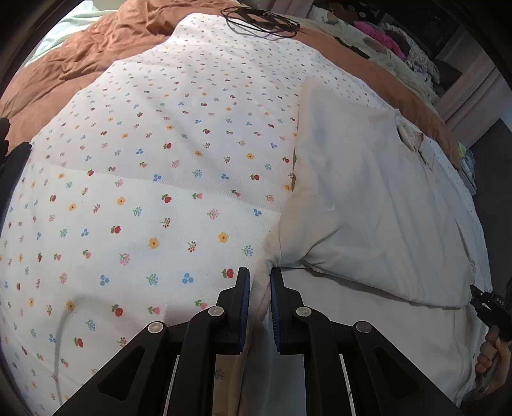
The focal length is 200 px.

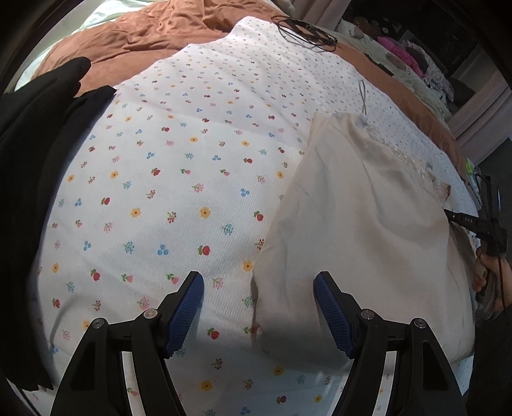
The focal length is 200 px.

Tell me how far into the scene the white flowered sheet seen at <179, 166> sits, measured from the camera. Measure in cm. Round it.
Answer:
Roughly 14 centimetres.
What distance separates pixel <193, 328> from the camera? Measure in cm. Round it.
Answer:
It's about 10 centimetres away.
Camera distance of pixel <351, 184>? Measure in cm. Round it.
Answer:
17 centimetres or so.
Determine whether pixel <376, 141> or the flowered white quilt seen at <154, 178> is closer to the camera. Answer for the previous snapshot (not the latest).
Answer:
The closer one is the flowered white quilt seen at <154, 178>.
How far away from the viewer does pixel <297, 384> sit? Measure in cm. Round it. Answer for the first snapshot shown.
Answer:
It's 10 centimetres away.
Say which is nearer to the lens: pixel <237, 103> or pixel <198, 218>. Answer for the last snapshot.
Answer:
Looks like pixel <198, 218>.
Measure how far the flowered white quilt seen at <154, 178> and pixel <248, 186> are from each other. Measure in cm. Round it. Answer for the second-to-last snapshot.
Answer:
Around 8 centimetres.
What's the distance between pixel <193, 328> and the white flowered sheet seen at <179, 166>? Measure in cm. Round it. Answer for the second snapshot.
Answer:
roughly 12 centimetres
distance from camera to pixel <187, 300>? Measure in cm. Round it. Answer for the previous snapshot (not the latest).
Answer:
Approximately 11 centimetres.
